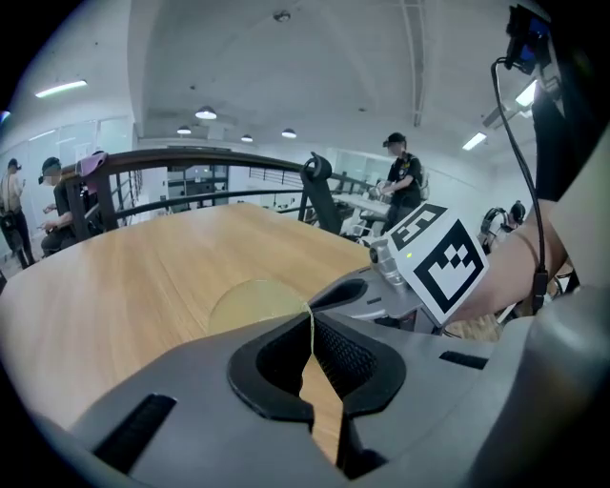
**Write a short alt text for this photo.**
A gripper reaches over a wooden table in a bright white room with people in dark caps in the background.

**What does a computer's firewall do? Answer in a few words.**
Filters network traffic

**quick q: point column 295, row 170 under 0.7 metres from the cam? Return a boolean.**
False

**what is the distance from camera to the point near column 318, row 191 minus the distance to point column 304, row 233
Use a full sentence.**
With point column 304, row 233 set to zero depth, the point near column 318, row 191 sits at 0.329 metres.

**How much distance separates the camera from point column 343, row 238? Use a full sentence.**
Measured from the camera, point column 343, row 238 is 0.531 metres away.

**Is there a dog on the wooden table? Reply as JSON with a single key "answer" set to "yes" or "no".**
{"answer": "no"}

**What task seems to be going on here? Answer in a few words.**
Handling a thin, round, yellowish disc

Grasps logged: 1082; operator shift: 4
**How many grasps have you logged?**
I have logged 1082 grasps.

